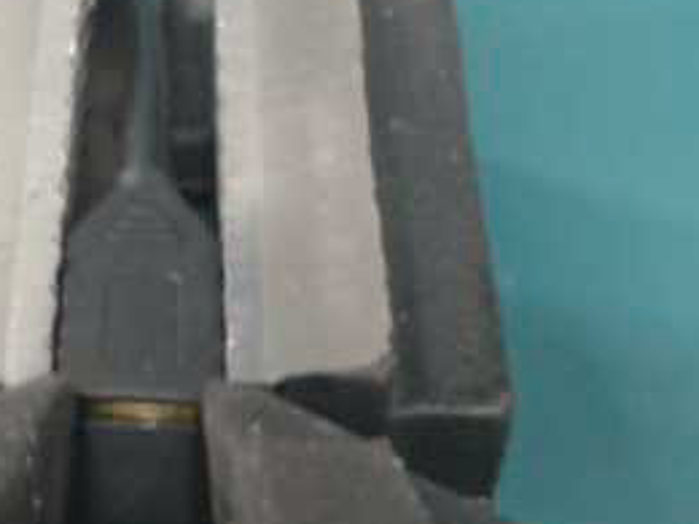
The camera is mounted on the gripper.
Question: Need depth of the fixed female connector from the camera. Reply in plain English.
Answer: It's about 196 mm away.

